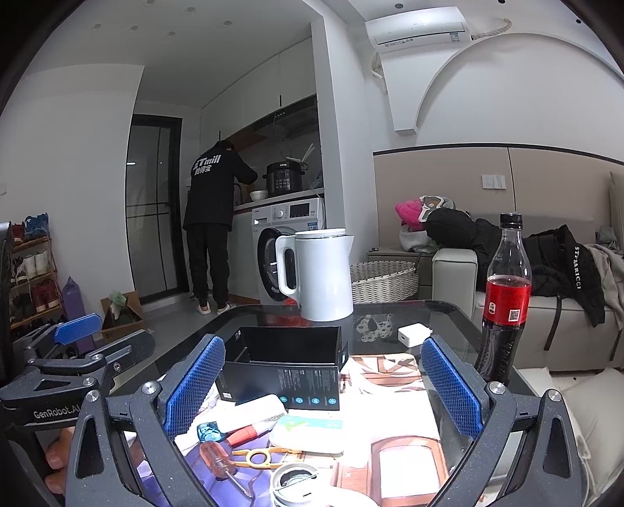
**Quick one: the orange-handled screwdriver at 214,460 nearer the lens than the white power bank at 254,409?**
Yes

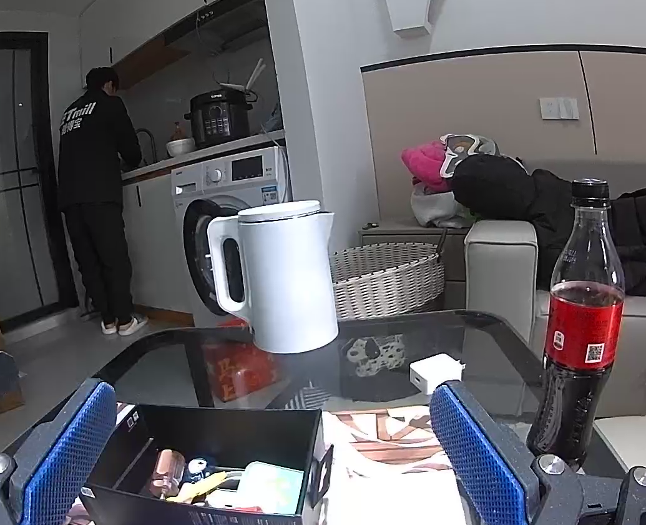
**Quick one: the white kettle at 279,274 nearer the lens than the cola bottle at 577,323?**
No

